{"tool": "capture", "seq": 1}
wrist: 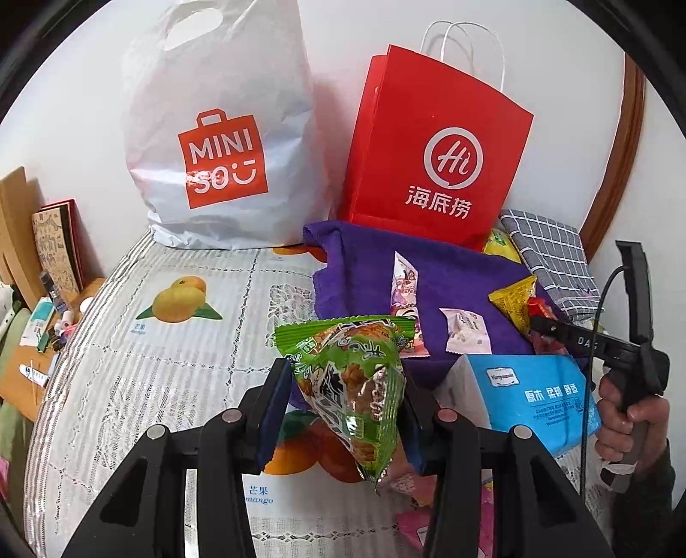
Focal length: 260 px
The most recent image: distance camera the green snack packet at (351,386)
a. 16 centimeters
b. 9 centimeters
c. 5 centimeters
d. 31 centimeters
b.
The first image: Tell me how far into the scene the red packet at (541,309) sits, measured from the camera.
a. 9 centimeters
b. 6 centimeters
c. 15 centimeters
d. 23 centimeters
d.
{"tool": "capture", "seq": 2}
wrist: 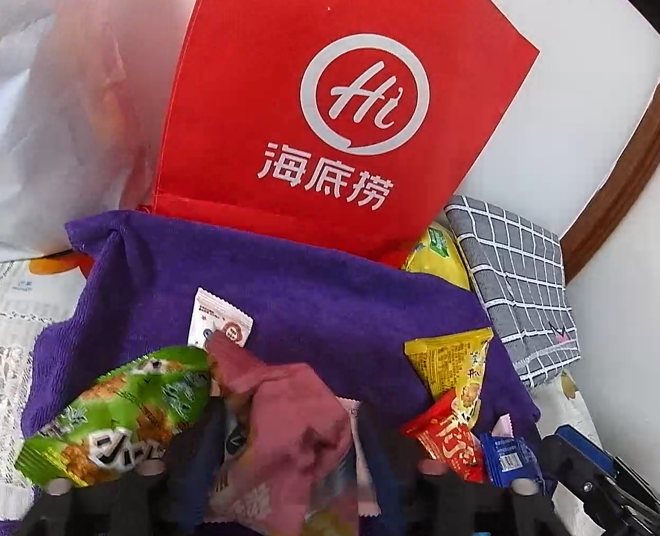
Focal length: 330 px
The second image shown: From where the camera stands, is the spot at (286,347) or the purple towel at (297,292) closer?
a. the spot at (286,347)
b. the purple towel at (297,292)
a.
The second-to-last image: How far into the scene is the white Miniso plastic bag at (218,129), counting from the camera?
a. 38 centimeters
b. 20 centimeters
b.
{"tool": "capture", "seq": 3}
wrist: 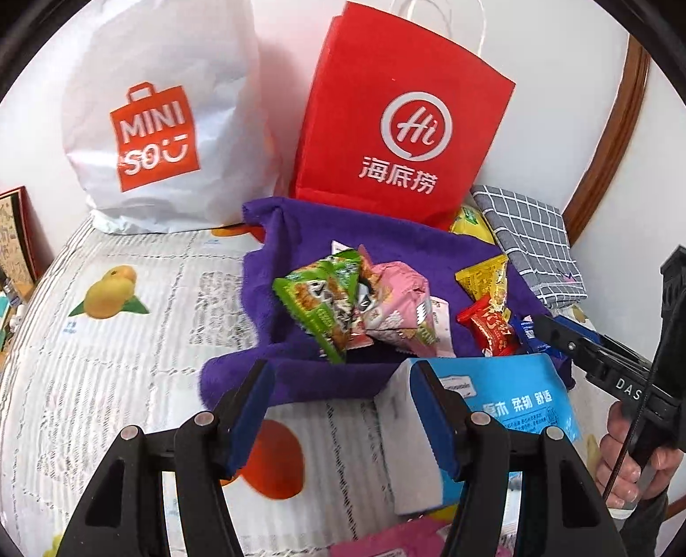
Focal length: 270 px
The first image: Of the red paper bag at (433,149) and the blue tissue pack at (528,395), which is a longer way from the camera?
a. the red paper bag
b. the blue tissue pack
a.
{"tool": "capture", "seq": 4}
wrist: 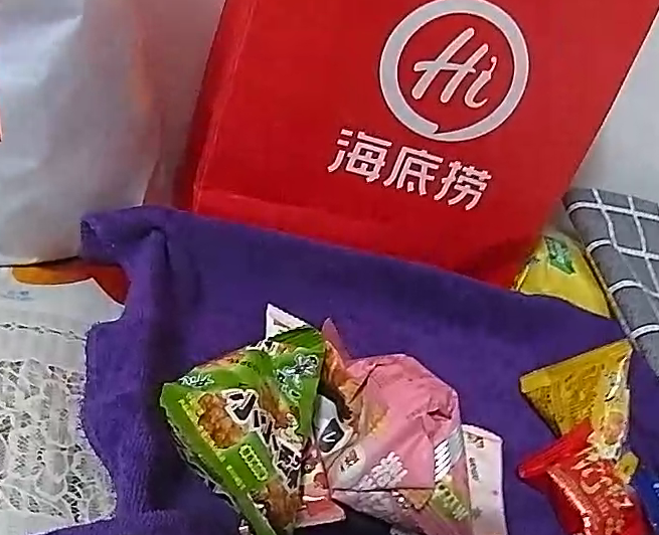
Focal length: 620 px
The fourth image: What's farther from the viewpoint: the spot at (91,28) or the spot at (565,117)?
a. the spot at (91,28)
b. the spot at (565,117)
b.
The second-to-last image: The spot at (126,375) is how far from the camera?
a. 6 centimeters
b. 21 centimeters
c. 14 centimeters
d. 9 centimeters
c.
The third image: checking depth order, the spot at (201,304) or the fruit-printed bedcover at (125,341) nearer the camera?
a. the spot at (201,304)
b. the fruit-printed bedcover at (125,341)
b.
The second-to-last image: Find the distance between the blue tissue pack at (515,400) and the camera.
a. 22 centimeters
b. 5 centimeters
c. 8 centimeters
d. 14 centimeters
d.
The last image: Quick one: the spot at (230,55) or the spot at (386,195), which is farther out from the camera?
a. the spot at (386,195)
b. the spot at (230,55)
a.
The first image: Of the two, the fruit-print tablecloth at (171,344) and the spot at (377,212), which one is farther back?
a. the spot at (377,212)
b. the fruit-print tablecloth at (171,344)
a.
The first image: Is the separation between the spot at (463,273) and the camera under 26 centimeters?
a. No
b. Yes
a.
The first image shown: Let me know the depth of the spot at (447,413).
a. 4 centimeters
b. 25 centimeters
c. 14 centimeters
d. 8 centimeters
d.
